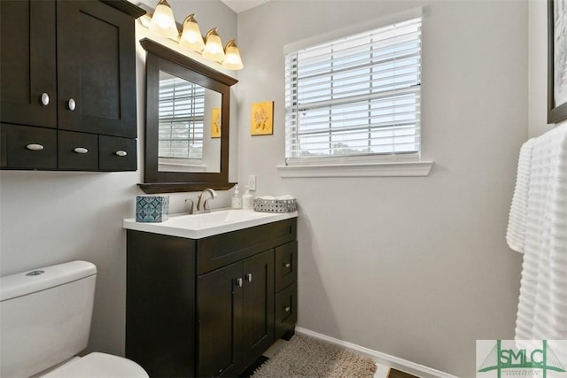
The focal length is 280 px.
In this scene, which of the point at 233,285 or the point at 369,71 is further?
the point at 369,71

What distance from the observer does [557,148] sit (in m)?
0.64

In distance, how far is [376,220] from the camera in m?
1.82

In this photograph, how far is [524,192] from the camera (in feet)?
3.59

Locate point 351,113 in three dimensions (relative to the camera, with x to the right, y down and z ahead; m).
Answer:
(0.46, -0.51, 1.92)

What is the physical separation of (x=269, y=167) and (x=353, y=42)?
3.49 ft

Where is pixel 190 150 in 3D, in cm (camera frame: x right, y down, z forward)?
(-65, -28, 199)

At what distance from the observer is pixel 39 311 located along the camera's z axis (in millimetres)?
1101

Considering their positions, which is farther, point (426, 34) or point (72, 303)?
point (426, 34)

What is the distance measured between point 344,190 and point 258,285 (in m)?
0.84

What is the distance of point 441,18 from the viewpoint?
1621 millimetres

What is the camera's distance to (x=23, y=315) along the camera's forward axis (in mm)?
1057

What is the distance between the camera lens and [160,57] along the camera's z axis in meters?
1.74

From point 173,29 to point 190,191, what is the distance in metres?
1.01

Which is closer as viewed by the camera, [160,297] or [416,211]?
[160,297]

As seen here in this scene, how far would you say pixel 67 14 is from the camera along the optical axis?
1135mm

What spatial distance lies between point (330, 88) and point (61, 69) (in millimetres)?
1514

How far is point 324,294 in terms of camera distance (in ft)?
6.59

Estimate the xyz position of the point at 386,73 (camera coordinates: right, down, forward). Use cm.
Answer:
(66, -73, 179)

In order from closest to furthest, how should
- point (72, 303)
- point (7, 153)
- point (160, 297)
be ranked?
1. point (7, 153)
2. point (72, 303)
3. point (160, 297)

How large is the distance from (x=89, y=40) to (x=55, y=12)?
0.14m

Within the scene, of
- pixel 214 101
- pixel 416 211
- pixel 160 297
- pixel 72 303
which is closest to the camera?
pixel 72 303

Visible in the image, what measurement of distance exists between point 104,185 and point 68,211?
21 centimetres
